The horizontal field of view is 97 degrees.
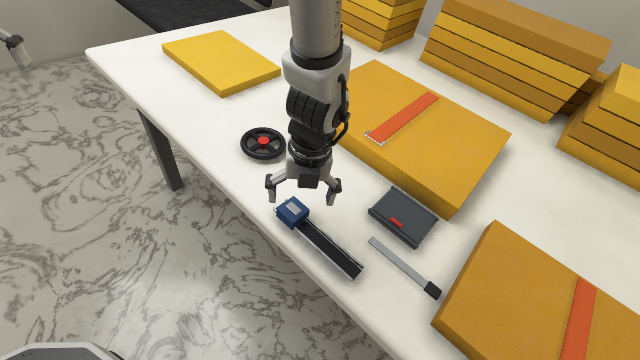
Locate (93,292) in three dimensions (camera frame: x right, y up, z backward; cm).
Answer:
(-88.5, -44.0, -111.2)

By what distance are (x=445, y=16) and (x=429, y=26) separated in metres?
1.08

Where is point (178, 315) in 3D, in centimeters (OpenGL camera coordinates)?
(-55.0, -52.6, -110.5)

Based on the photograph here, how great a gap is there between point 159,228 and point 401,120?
117.2 centimetres

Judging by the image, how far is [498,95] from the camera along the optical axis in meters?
1.09

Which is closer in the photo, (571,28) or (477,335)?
(477,335)

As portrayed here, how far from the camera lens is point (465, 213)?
0.71 metres

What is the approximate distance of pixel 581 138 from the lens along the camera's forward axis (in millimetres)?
896

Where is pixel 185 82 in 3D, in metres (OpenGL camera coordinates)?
(-0.417, 0.302, -0.882)

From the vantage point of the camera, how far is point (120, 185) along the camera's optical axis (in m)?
1.44

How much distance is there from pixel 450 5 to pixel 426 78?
260mm

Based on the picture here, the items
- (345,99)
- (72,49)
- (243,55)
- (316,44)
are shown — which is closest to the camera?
(316,44)

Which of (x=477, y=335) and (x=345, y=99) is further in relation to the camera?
(x=477, y=335)

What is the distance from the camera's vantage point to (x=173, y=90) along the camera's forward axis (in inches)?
33.36

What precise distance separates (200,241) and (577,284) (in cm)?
130.2

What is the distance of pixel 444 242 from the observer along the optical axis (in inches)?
25.29

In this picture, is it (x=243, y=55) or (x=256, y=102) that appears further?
(x=243, y=55)

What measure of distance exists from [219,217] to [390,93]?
990mm

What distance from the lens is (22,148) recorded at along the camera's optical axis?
1.49 metres

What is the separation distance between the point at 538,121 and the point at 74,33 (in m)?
2.81

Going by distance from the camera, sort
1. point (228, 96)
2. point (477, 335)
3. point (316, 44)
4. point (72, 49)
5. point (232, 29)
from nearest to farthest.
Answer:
point (316, 44) → point (477, 335) → point (228, 96) → point (232, 29) → point (72, 49)

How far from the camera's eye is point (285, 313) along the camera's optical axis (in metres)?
1.17

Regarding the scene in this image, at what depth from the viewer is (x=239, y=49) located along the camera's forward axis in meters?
1.00
